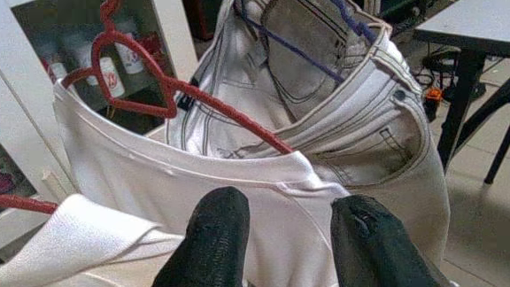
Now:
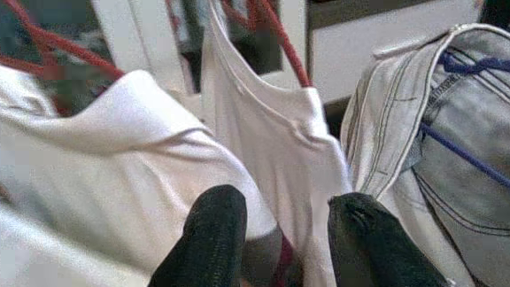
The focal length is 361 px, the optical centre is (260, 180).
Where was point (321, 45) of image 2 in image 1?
hidden
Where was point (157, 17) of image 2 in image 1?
[41, 88]
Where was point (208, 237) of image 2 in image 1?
on the gripper
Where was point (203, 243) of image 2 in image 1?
on the gripper
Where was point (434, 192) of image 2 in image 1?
hidden
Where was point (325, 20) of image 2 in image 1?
hidden
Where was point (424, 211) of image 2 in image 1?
hidden
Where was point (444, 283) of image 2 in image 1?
on the gripper
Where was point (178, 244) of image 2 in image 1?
on the gripper
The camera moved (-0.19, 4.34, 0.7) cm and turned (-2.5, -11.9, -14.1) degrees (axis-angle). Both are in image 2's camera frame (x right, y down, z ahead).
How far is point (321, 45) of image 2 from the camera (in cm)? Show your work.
Match in image 1: hidden, so can't triangulate
Depth by eye ≈ 89.3 cm
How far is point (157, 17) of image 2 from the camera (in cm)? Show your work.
Match in image 1: (41, 88)
Lens distortion: small
With the camera's turn undone = (41, 88) rotated by (2.5, 11.9, 14.1) degrees = (158, 42)
Parallax in y = 42 - 17 = 25 px
Pixels from centre = 42 - 180 = -138 px
Depth = (focal length * move down - pixels from centre * move ahead) / parallax = (361 * 4.34 - (-138) * 0.7) / 25 = (1566.74 - (-96.6)) / 25 = 1663.34 / 25 = 66.5 cm
